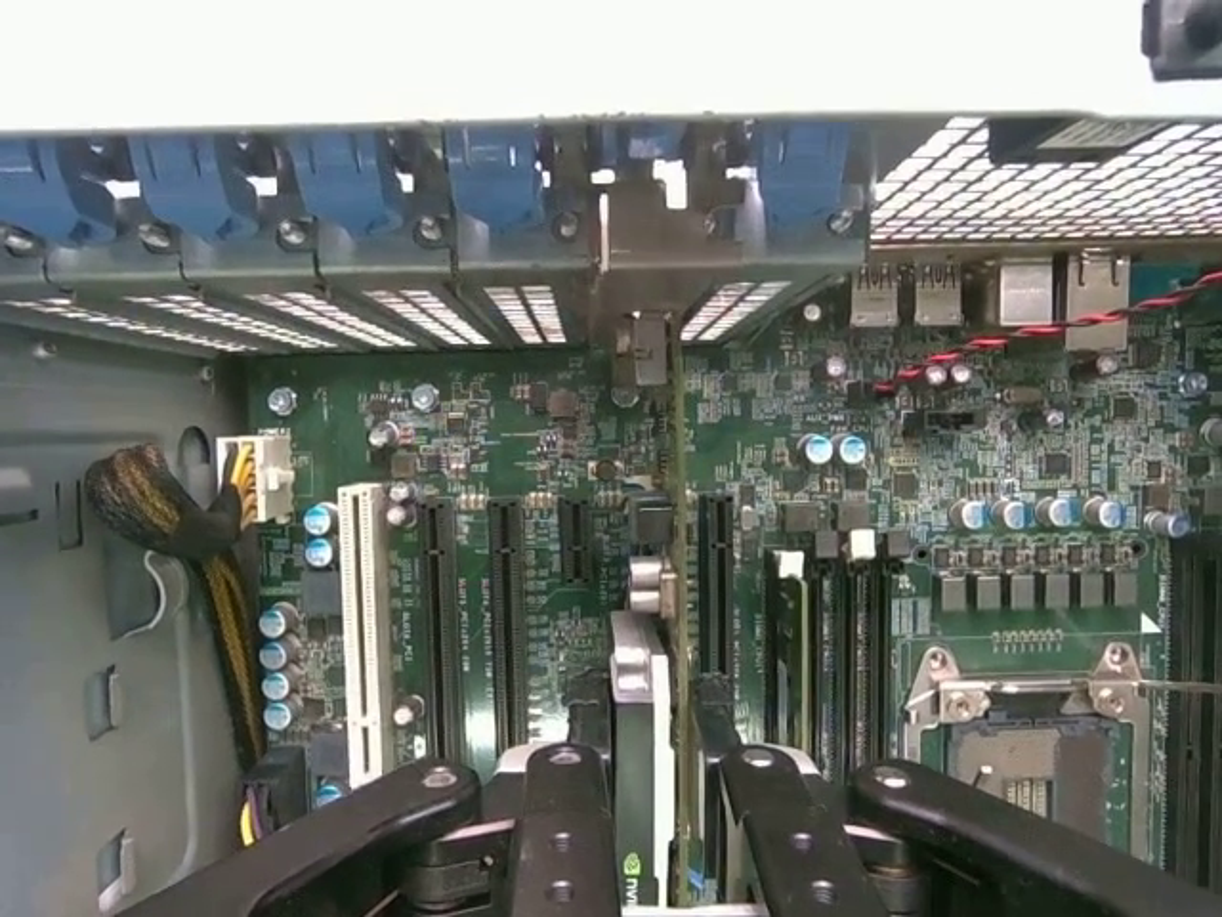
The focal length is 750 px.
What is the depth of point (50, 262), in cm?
11.0
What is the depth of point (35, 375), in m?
0.146
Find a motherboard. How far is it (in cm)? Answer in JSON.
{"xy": [923, 564], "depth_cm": 22.5}
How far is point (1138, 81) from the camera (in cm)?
7.2
